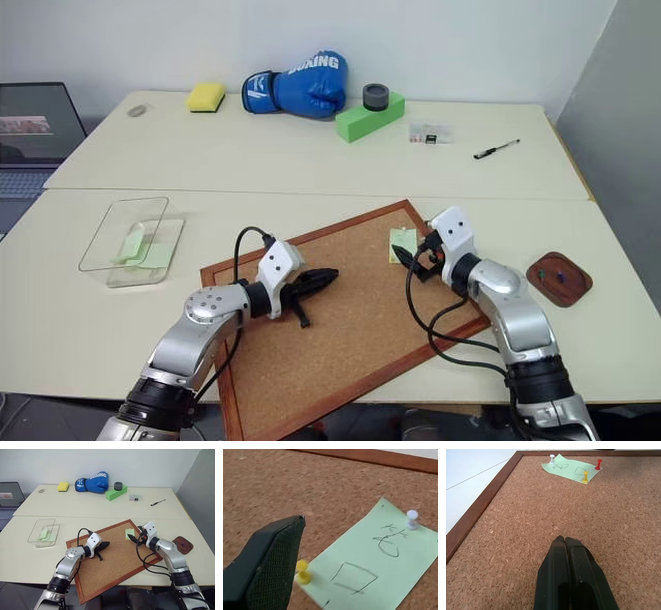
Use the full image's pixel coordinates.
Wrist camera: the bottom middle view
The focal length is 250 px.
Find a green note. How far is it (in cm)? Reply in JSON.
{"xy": [377, 570], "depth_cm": 13.3}
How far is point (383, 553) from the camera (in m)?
0.141
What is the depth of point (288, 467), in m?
0.192
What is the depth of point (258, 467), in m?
0.191
